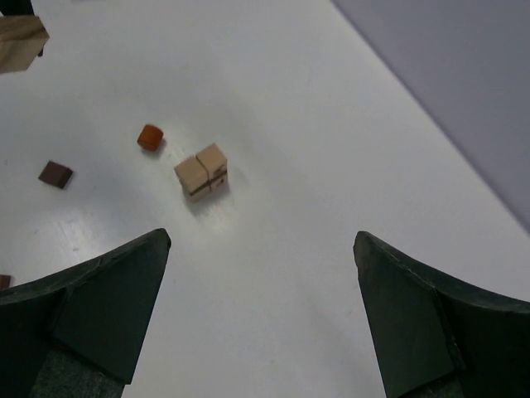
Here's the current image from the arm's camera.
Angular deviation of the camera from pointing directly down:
19°
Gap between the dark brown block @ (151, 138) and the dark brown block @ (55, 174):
9.9 cm
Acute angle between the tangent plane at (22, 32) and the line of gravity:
81°
